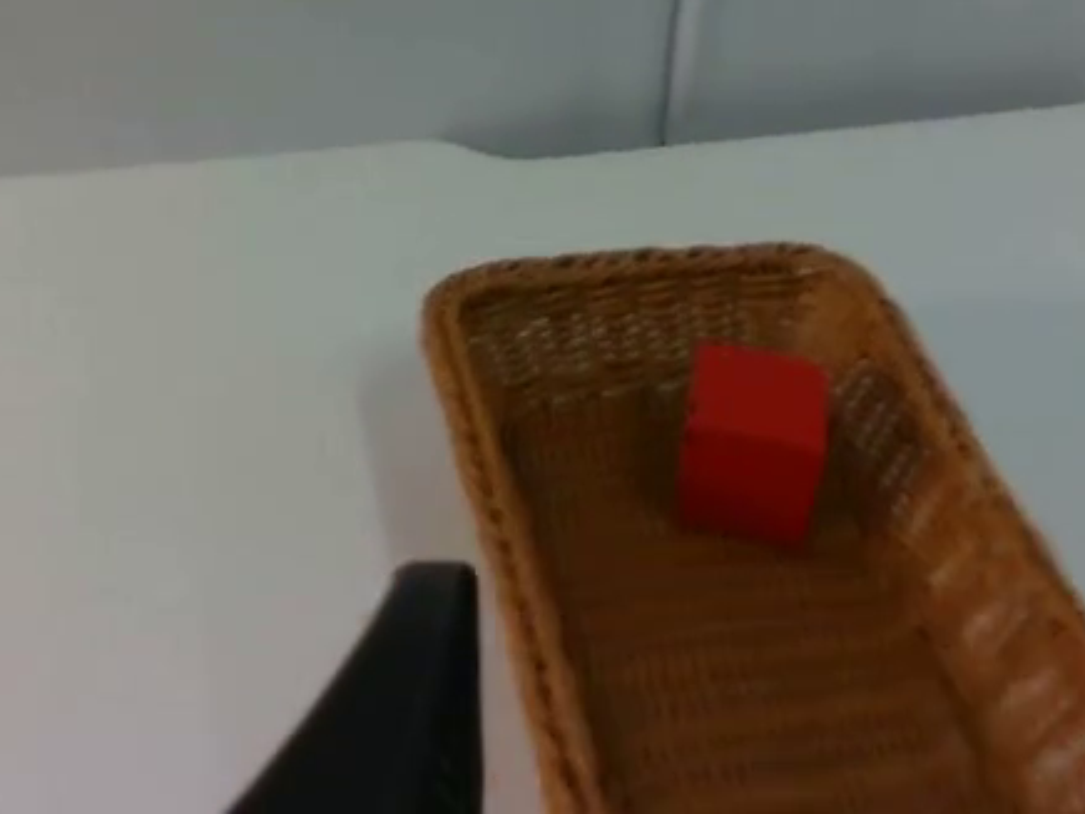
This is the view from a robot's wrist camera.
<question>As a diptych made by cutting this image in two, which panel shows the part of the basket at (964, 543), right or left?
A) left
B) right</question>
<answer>B)</answer>
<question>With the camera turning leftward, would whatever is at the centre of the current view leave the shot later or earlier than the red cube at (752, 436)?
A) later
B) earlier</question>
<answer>A)</answer>
